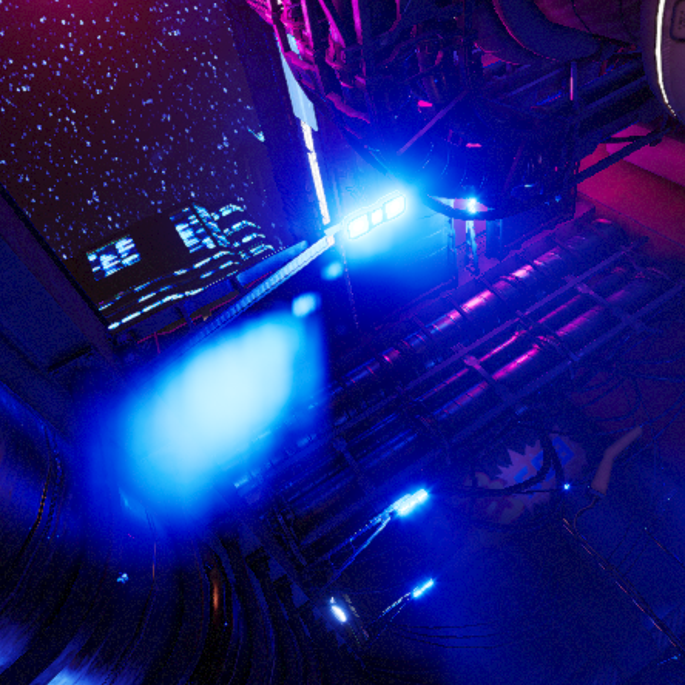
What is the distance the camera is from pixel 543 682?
21.7 m

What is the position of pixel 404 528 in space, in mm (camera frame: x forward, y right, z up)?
(27257, 3182, -9479)

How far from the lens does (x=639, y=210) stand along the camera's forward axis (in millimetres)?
18739

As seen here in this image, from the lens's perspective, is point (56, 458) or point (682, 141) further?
point (682, 141)

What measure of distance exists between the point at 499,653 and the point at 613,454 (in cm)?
1822

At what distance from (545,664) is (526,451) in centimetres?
997

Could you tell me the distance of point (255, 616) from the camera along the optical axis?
5.86m

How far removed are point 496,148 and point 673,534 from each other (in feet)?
64.7

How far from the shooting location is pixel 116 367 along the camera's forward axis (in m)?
4.08

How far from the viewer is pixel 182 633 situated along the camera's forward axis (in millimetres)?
4026

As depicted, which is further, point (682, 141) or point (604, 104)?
point (682, 141)

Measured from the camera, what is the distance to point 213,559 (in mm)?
5218

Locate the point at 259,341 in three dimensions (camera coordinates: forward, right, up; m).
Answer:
(15.22, -2.57, 0.10)

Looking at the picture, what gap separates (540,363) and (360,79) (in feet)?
37.0

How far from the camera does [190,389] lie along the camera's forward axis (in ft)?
49.1

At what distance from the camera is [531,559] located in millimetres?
24650

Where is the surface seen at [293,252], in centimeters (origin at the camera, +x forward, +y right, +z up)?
(498, -51, 95)

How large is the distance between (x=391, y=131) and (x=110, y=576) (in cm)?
940

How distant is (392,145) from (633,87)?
7164 mm

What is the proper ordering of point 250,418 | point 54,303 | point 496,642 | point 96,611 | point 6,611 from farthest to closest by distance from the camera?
point 496,642 > point 250,418 > point 54,303 > point 96,611 > point 6,611

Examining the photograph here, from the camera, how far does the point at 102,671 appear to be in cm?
344

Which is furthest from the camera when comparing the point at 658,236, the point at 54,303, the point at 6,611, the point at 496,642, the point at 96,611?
the point at 496,642

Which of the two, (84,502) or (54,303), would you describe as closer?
(84,502)
